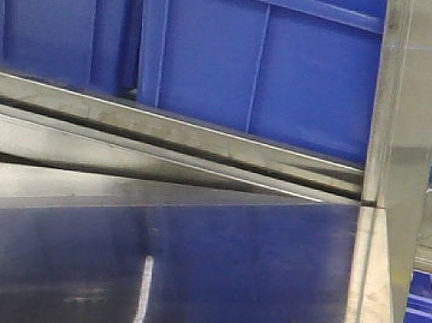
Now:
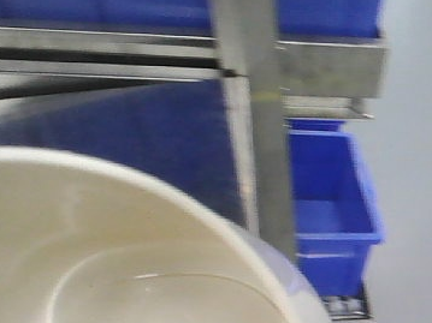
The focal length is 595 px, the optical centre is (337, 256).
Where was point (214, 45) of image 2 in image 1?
[363, 175]
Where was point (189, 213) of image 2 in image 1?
moved
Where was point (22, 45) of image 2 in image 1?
[172, 136]
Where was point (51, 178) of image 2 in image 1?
moved
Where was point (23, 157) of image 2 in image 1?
moved
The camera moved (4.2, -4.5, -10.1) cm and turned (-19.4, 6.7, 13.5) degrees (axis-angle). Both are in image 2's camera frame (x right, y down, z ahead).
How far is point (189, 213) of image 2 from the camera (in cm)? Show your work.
In image 1: it moved, so can't triangulate
Depth by eye ≈ 13.5 cm
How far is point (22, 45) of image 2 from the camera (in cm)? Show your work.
In image 1: (172, 136)
Lens distortion: small
Corrected for the turn = (172, 136) rotated by (19.4, -6.7, -13.5) degrees = (12, -46)
Parallax in y = -46 − 45 = -91 px
Pixels from centre = -46 − 256 = -302 px
Depth = (focal length × move down − pixels from centre × move ahead) ÷ parallax = (595 × (-4.5) − (-302) × (-10.1)) ÷ (-91) = (-2677.5 − 3050.2) ÷ (-91) = -5727.7 ÷ (-91) = 62.9 cm
